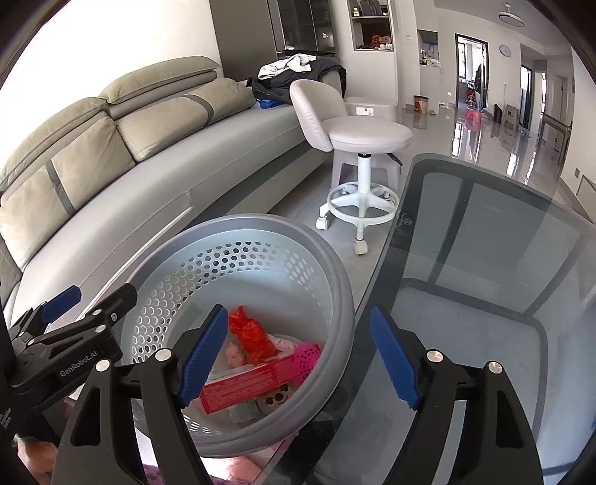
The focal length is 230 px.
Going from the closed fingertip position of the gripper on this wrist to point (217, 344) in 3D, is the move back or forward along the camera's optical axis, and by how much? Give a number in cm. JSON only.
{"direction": "back", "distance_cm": 4.0}

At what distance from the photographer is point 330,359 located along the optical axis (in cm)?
13.5

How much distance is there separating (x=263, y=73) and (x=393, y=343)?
1266 millimetres

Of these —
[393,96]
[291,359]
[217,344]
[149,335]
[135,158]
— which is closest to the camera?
[217,344]

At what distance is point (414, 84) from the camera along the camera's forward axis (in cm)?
245.0

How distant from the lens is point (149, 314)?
0.244m

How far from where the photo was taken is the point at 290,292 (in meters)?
0.314

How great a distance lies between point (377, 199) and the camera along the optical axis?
808 millimetres

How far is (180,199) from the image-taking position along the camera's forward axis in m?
0.460

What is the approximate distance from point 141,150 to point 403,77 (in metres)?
3.665

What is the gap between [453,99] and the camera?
318.2 centimetres

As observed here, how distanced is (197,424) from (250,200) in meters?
0.656

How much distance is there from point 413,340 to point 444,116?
13.891 ft

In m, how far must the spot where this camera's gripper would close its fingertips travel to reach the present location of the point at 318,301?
0.137

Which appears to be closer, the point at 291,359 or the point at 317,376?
the point at 317,376

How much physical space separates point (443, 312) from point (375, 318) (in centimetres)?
13.1

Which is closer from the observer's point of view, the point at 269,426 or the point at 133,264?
the point at 269,426

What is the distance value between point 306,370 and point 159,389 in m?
0.278

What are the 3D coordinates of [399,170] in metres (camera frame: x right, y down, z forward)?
(0.462, -0.389, 0.937)

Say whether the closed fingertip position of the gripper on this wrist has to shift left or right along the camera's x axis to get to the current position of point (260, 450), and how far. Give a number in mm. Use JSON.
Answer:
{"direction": "left", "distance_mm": 27}

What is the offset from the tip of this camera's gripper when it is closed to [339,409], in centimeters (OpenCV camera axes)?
(2.8, 7.7, 0.9)

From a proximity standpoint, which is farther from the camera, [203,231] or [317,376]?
[203,231]

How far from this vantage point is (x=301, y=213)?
102.2 centimetres

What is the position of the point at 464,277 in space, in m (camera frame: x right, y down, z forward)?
(0.182, 0.025, 0.204)

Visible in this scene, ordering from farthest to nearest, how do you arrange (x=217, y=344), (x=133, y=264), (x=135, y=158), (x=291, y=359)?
1. (x=135, y=158)
2. (x=133, y=264)
3. (x=291, y=359)
4. (x=217, y=344)

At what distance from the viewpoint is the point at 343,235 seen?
2.840 feet

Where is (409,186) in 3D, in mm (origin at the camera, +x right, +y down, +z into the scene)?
(175, -109, 324)
